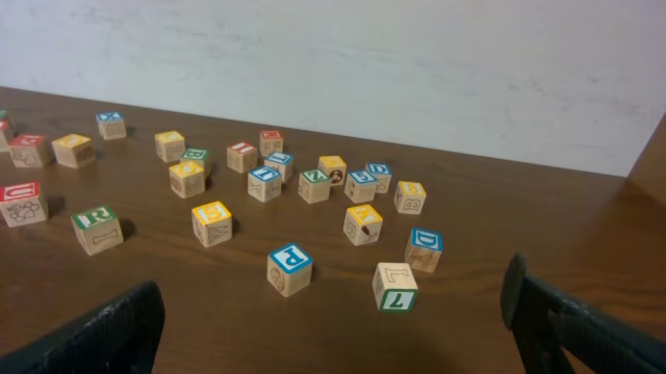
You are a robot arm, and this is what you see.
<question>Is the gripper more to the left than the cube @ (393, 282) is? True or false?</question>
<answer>True.</answer>
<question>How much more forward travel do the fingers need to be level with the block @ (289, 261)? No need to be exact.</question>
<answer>17cm.</answer>
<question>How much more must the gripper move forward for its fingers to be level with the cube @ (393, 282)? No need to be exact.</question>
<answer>16cm.</answer>
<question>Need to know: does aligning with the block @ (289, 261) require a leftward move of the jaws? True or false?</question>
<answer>True.</answer>
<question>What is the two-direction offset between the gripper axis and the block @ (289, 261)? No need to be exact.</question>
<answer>Left by 4cm, down by 11cm.</answer>
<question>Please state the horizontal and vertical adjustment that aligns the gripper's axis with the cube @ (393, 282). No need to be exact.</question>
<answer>Right by 5cm, down by 13cm.</answer>
